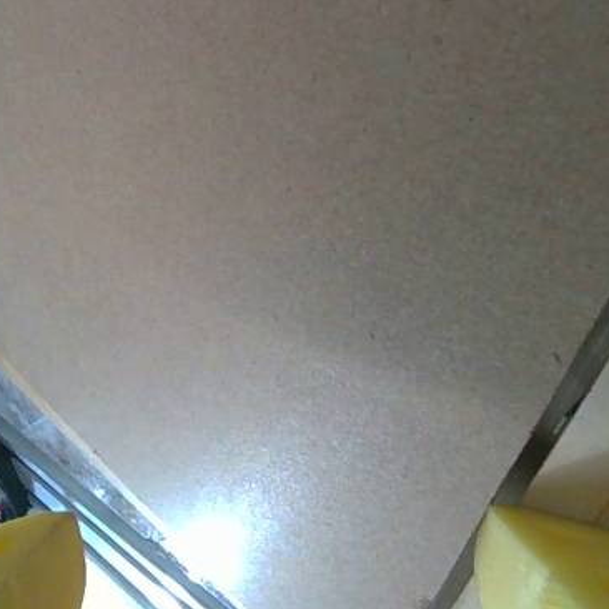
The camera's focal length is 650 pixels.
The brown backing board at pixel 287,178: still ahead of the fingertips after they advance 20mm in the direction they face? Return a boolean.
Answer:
True
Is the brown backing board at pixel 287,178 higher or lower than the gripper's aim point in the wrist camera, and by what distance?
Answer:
You need 44mm up.
